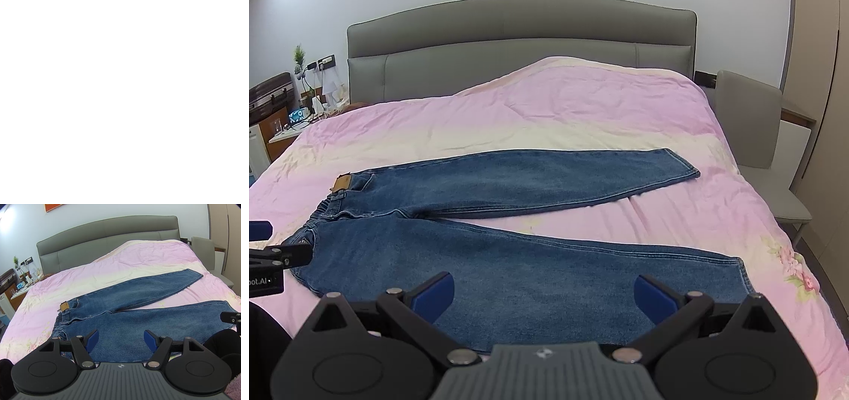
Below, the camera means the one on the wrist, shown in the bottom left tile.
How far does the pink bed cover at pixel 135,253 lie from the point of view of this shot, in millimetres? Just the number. 966
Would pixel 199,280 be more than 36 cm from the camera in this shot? yes
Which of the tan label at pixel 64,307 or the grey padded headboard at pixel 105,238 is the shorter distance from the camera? tan label
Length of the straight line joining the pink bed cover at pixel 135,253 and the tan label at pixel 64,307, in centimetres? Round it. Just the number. 77
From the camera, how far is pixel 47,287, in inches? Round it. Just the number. 32
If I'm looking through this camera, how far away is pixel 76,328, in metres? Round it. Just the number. 0.47
